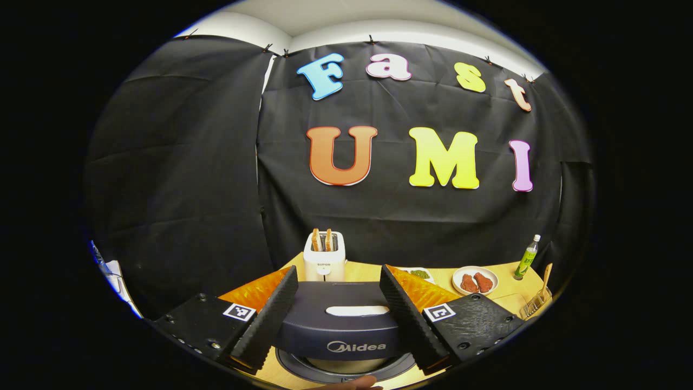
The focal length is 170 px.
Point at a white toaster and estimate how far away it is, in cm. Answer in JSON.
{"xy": [324, 254], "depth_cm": 45.6}
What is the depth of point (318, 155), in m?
0.759
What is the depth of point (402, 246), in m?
0.746
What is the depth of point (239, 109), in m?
0.609
